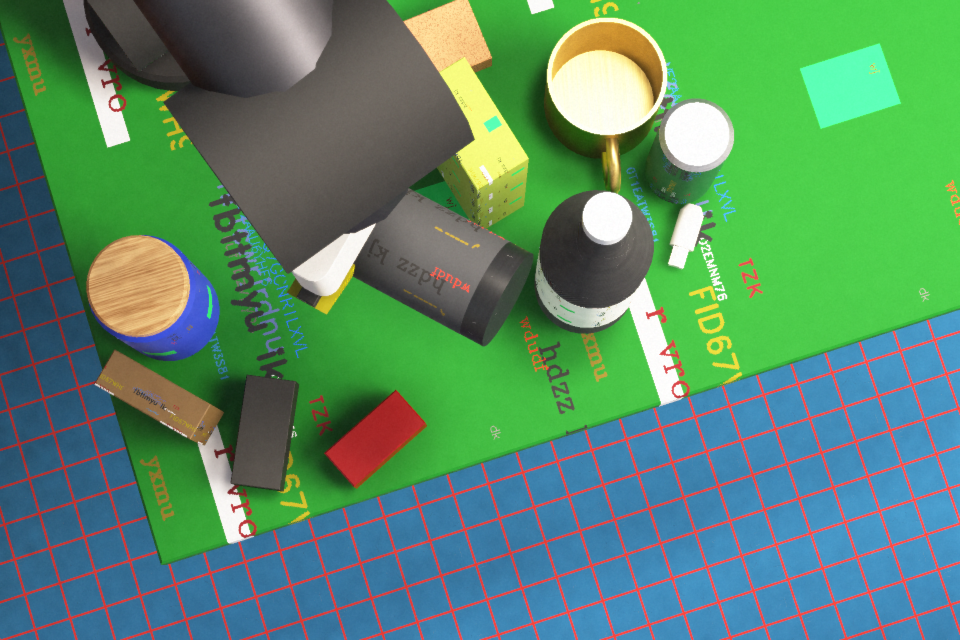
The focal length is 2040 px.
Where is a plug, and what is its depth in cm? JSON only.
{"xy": [685, 234], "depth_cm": 154.2}
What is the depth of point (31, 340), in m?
2.270
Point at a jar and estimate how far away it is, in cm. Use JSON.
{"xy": [152, 297], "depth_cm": 139.6}
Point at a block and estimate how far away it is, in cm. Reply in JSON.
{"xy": [265, 433], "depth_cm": 150.7}
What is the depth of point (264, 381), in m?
1.512
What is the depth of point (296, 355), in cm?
154.5
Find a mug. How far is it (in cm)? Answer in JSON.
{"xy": [604, 91], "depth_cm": 156.4}
